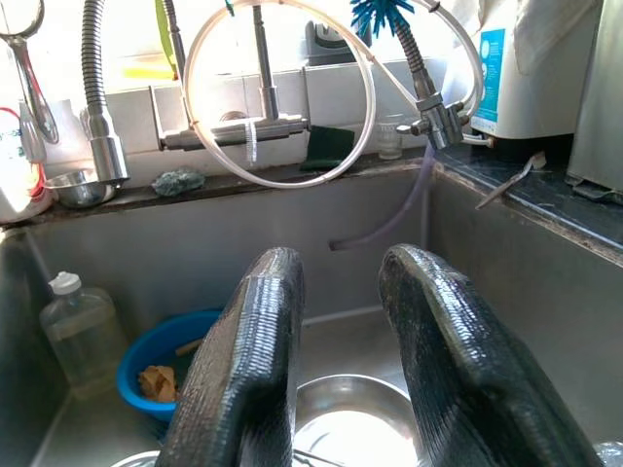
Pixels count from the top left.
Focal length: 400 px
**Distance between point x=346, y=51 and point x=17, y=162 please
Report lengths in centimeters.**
43.8 cm

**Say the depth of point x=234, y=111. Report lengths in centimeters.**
50.7 cm

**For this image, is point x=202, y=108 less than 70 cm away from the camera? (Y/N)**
Y

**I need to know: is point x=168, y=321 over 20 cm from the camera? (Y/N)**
Y

